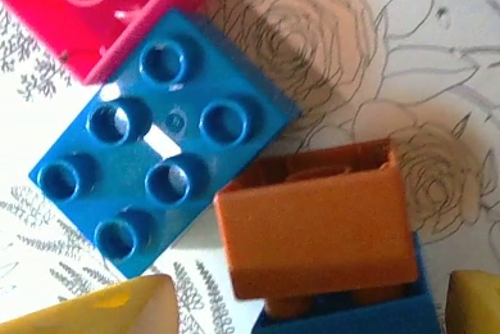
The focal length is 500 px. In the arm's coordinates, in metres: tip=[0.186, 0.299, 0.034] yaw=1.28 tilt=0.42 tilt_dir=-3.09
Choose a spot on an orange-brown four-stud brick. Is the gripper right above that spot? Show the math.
Orange-brown four-stud brick: at (312, 221)
Spot straight below the gripper: (312, 297)
Error right in the picture ≈ 0.002 m
Error up in the picture ≈ 0.017 m
Picture right, in the arm's axes = (cos(yaw), sin(yaw)) = (cos(1.28), sin(1.28)) = (0.287, 0.958)
Picture up, in the arm's axes = (-sin(yaw), cos(yaw)) = (-0.958, 0.287)
Move = error right · picture right + error up · picture up = 0.002 · (0.287, 0.958) + 0.017 · (-0.958, 0.287) = (-0.016, 0.007) m
Target = tip + move = (0.186, 0.299) + (-0.016, 0.007) = (0.170, 0.306) m
Length of the move = √((-0.016)² + 0.007²) = 0.017 m
Lined up (within 0.02 m)? 0.017 < 0.02, so yes
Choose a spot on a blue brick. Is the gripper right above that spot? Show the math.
Blue brick: at (187, 112)
Spot straight below the gripper: (312, 297)
Error right in the picture ≈ -0.024 m
Error up in the picture ≈ 0.035 m
Picture right, in the arm's axes = (cos(yaw), sin(yaw)) = (cos(1.28), sin(1.28)) = (0.287, 0.958)
Picture up, in the arm's axes = (-sin(yaw), cos(yaw)) = (-0.958, 0.287)
Move = error right · picture right + error up · picture up = -0.024 · (0.287, 0.958) + 0.035 · (-0.958, 0.287) = (-0.040, -0.013) m
Target = tip + move = (0.186, 0.299) + (-0.040, -0.013) = (0.146, 0.286) m
Length of the move = √((-0.040)² + (-0.013)²) = 0.042 m
Lined up (within 0.02 m)? 0.042 ≥ 0.02, so no
